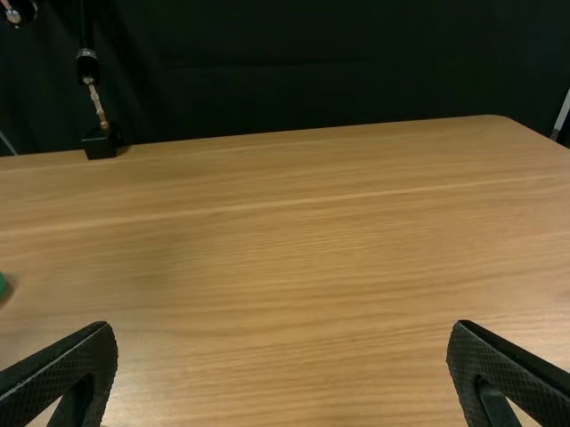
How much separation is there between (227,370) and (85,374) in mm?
180

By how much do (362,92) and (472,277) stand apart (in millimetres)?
488

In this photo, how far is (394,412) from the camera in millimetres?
217

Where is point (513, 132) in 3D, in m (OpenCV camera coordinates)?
(0.392, -0.139, 0.572)

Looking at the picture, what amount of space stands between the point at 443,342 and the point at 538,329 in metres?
0.075

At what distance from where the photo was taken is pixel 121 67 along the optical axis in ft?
2.089

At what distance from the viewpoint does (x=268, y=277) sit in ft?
1.057

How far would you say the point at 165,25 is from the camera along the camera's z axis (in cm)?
60.3

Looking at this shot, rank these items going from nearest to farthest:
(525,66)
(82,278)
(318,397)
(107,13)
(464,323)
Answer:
(464,323) → (318,397) → (82,278) → (107,13) → (525,66)

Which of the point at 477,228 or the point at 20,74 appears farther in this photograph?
the point at 20,74

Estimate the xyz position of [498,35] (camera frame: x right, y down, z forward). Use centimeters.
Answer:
(41.6, -34.3, 65.0)

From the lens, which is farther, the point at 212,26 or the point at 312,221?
the point at 212,26

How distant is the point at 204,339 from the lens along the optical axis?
0.269 meters

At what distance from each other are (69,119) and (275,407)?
67.6 cm

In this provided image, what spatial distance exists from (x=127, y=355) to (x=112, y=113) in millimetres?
565

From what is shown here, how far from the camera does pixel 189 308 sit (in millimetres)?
295

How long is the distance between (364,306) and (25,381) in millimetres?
257

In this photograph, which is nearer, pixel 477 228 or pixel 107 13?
pixel 477 228

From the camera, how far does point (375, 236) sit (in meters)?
0.364

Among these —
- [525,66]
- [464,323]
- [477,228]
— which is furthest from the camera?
[525,66]

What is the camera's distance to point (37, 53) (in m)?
0.597

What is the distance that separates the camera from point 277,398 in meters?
0.228

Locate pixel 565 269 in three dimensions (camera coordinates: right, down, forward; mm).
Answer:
(260, 49, 311)
